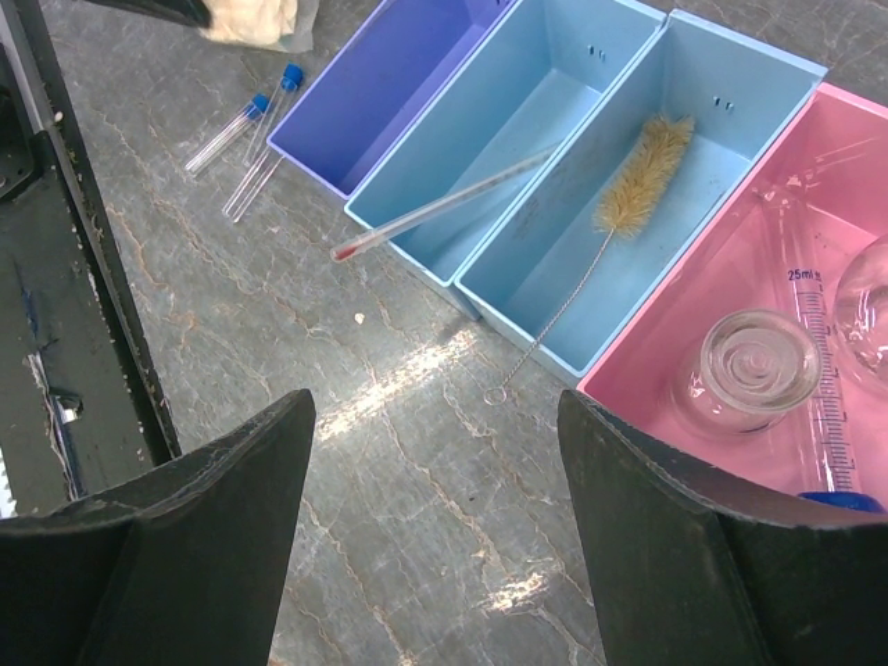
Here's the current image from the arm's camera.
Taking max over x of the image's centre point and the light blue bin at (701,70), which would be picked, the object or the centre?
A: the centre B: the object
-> B
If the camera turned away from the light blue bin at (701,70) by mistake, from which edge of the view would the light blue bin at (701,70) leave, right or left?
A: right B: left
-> A
